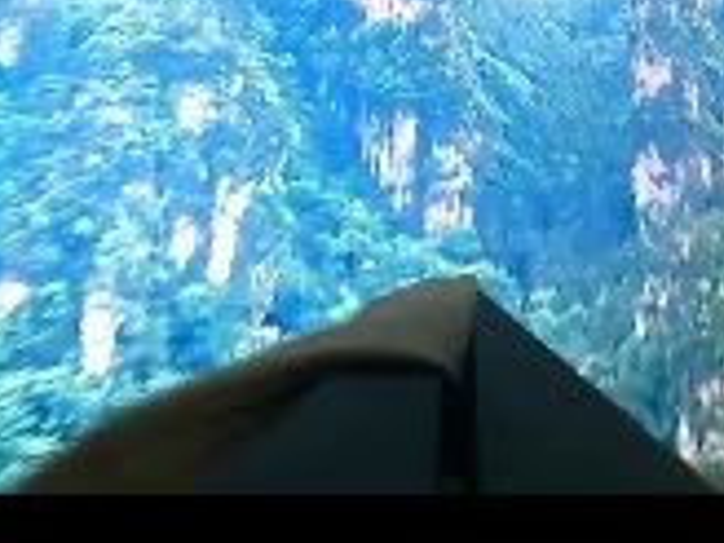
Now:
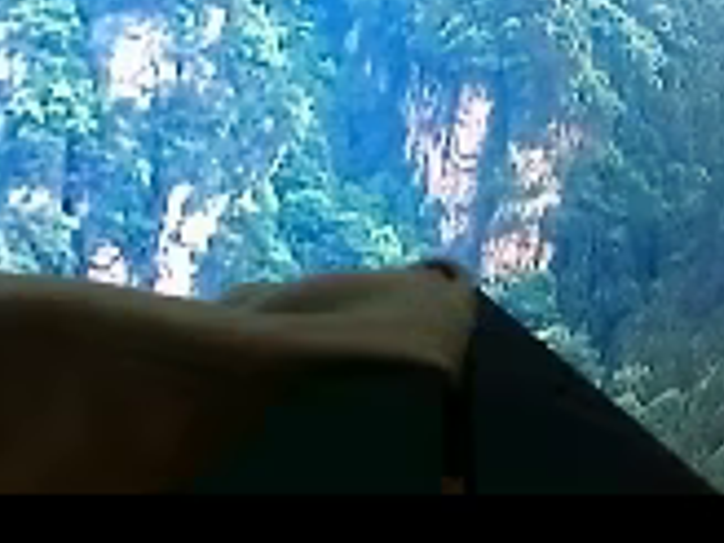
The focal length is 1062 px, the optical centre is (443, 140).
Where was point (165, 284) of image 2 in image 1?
[218, 239]
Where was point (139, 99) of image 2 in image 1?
[196, 129]
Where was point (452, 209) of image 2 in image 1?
[398, 188]
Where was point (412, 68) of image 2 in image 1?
[362, 103]
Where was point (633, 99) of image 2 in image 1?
[514, 113]
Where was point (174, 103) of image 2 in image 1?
[217, 130]
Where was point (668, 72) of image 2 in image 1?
[537, 96]
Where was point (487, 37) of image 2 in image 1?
[409, 81]
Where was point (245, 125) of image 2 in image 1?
[260, 141]
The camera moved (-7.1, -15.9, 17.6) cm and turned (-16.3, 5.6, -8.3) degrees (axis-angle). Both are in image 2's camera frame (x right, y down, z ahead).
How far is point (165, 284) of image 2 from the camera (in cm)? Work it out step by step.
Match in image 1: (218, 239)
Lens distortion: small
Without the rotation = (218, 239) rotated by (16.3, -5.6, 8.3) degrees = (111, -110)
Parallax in y = -110 - 284 = -394 px
Pixels from centre = -110 - 140 = -250 px
Depth = (focal length × move down - pixels from centre × move ahead) / parallax = (1062 × (-15.9) - (-250) × 17.6) / (-394) = (-16885.8 - (-4400)) / (-394) = -12485.8 / (-394) = 31.7 cm
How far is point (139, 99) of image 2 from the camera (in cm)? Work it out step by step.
Match in image 1: (196, 129)
Lens distortion: small
Without the rotation = (196, 129) rotated by (16.3, -5.6, 8.3) degrees = (95, -234)
Parallax in y = -234 - 99 = -333 px
Pixels from centre = -234 - 140 = -374 px
Depth = (focal length × move down - pixels from centre × move ahead) / parallax = (1062 × (-15.9) - (-374) × 17.6) / (-333) = (-16885.8 - (-6582.4)) / (-333) = -10303.4 / (-333) = 30.9 cm
